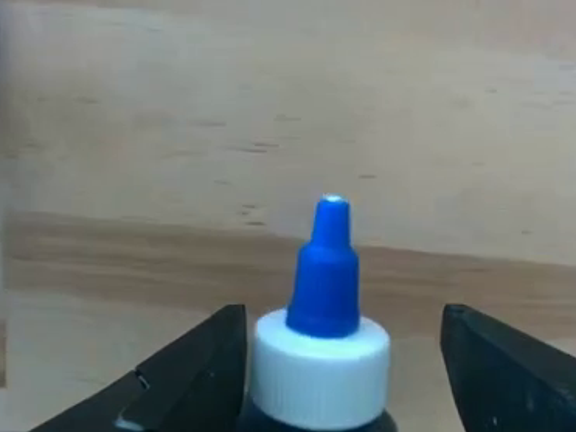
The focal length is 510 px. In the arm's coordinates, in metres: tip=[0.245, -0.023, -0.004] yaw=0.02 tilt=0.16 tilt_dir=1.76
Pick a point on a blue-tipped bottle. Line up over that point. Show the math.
Blue-tipped bottle: pixel (323, 319)
Going straight down, the gripper lands at: (357, 333)
Gap right in the image ≈ -0.007 m
Gap up in the image ≈ 0.008 m
Image right, in the arm's axes = (cos(yaw), sin(yaw)) = (cos(0.02), sin(0.02)) = (1.000, 0.020)
Image up, in the arm's axes = (-sin(yaw), cos(yaw)) = (-0.020, 1.000)
Move = gap right × image right + gap up × image up = -0.007 × (1.000, 0.020) + 0.008 × (-0.020, 1.000) = (-0.007, 0.008) m
Goal = tip + move = (0.245, -0.023) + (-0.007, 0.008) = (0.238, -0.015) m
Length of the move = √((-0.007)² + 0.008²) = 0.011 m
Already lined up (within 0.02 m)? 0.011 < 0.02, so yes
